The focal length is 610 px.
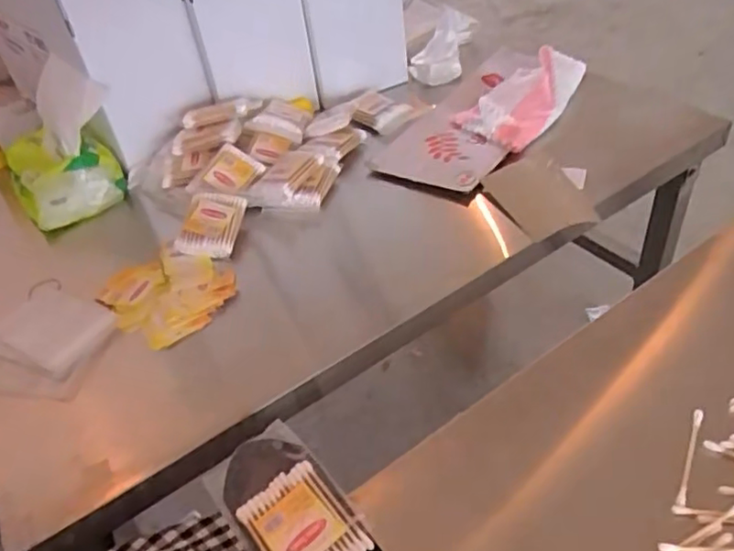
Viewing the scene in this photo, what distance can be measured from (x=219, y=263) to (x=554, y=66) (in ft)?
1.585

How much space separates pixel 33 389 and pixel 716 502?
502mm

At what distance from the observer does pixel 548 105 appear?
73.2 centimetres

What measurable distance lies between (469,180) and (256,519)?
0.405 meters

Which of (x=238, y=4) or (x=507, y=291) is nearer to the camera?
(x=238, y=4)

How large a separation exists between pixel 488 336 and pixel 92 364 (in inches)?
27.48

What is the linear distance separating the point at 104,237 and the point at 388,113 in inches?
14.84

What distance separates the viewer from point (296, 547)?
1.181 ft

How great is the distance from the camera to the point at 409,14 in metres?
0.998

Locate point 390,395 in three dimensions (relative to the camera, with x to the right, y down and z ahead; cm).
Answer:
(4.2, 21.1, 107.8)

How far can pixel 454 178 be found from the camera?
2.135 ft

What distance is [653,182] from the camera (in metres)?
0.653

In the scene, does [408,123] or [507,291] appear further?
[507,291]

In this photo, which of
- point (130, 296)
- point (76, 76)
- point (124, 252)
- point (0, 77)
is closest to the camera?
point (130, 296)

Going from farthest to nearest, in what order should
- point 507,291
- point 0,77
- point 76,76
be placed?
point 0,77
point 507,291
point 76,76

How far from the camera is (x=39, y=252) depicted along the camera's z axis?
769mm

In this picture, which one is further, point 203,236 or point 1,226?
point 1,226

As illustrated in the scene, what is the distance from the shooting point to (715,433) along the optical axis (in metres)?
0.386

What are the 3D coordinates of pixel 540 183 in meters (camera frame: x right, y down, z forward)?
(0.182, -0.096, 0.637)

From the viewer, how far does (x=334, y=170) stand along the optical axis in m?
0.681

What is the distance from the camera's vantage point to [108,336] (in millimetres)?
533

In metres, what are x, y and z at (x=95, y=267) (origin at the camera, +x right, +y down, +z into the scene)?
(-0.326, -0.010, 0.731)

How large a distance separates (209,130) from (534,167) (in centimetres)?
37.2
